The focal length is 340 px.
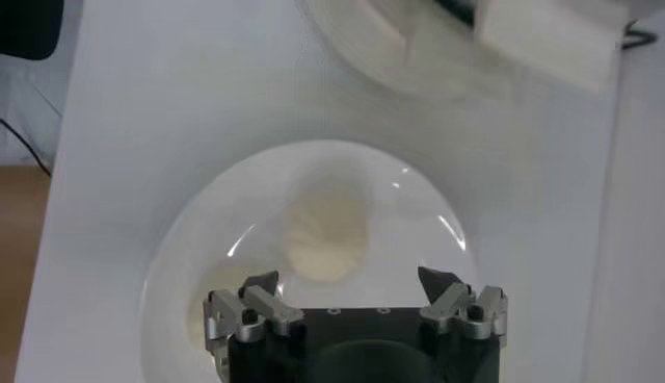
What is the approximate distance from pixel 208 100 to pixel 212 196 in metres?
0.089

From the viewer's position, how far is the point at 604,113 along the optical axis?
437 millimetres

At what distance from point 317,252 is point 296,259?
21 millimetres

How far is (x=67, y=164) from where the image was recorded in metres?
0.274

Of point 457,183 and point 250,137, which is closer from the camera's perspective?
point 250,137

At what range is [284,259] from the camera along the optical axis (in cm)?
31.8

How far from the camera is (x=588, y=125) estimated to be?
1.412 ft

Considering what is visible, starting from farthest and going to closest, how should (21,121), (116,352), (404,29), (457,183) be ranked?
(21,121)
(457,183)
(116,352)
(404,29)

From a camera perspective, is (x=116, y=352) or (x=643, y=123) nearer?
(x=116, y=352)

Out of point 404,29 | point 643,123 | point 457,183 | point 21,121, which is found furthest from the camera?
point 21,121

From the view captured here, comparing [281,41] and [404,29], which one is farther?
[281,41]

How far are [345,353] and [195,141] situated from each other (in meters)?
0.236

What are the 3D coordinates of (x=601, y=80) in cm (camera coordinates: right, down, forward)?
(13.9, -6.1, 17.6)

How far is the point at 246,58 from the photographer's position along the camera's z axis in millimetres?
313

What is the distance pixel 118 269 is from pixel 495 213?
0.382 metres

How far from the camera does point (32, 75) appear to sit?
0.703m

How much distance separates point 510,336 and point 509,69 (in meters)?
0.312

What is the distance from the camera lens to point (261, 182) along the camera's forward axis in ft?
0.977

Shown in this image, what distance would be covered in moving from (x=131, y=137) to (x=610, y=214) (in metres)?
0.551

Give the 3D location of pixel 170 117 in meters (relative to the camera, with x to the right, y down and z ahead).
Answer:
(-0.143, -0.070, 0.296)

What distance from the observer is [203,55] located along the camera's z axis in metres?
0.302

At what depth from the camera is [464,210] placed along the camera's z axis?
0.379 m

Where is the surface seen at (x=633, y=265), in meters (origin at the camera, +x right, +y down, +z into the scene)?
(0.356, 0.081, 0.404)
